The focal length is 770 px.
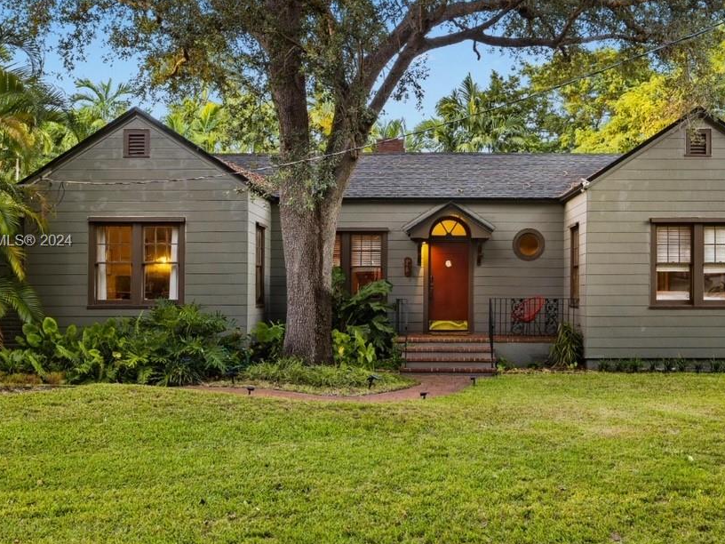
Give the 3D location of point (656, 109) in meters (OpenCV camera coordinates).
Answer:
(8.83, -4.88, 22.32)

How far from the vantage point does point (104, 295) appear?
1361 cm

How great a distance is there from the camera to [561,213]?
1505 centimetres

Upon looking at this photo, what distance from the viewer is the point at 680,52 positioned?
10.5m

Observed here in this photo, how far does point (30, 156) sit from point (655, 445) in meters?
10.9

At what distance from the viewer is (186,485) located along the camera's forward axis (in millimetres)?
6039

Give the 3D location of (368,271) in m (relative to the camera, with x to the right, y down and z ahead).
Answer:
(0.13, -0.01, 15.39)

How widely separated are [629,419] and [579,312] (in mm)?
5603

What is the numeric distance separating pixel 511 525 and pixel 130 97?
381 inches

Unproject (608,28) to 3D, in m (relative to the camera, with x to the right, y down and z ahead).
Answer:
(3.70, -3.66, 11.19)

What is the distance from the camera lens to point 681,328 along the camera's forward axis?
13056 mm

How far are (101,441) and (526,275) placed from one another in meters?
9.57

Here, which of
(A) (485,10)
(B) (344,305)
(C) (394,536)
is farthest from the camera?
(B) (344,305)

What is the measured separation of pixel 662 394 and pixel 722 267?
415cm

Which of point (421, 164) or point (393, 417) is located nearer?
point (393, 417)

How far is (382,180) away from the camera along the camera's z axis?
15.8 metres

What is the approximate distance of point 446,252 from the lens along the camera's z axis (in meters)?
15.3

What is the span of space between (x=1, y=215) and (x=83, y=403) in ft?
13.9

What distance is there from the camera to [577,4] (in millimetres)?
10563

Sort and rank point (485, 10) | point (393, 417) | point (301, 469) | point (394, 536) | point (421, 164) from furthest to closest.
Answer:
point (421, 164), point (485, 10), point (393, 417), point (301, 469), point (394, 536)

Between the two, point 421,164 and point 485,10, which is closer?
point 485,10

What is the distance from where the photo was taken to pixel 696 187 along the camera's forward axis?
12971 millimetres

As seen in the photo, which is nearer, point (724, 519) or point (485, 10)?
point (724, 519)
